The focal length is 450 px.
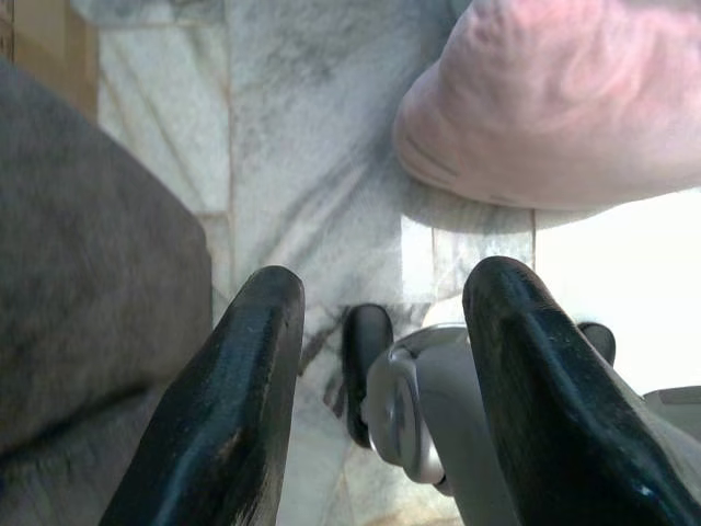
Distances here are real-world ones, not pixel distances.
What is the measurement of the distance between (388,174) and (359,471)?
16.48 inches

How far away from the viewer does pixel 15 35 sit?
1.656 ft

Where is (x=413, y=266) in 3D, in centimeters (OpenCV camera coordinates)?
(8.0, 1.0, 63.1)

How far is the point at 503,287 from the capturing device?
87mm

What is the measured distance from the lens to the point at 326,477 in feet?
2.02

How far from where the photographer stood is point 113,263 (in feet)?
1.07

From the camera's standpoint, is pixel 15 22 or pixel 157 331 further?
pixel 15 22

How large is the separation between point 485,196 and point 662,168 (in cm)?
17.8

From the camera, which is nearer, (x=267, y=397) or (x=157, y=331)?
(x=267, y=397)

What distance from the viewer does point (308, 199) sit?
634mm

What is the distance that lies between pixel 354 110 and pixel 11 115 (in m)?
0.46

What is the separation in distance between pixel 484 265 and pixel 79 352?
0.941 ft

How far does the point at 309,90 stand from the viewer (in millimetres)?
641

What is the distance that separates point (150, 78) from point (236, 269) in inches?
12.21

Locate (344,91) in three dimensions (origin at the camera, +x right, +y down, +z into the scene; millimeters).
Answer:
(-18, -242, 640)

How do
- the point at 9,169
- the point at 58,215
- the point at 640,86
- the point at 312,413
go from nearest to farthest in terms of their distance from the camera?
the point at 9,169, the point at 58,215, the point at 640,86, the point at 312,413

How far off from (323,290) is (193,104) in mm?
331

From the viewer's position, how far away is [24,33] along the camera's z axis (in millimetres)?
518

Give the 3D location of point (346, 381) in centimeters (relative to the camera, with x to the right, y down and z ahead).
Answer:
(-1.4, 16.8, 61.2)

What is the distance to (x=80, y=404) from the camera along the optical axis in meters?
0.29

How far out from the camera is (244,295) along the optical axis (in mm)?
84

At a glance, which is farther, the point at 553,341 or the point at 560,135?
the point at 560,135

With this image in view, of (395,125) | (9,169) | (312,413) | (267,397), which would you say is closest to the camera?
(267,397)
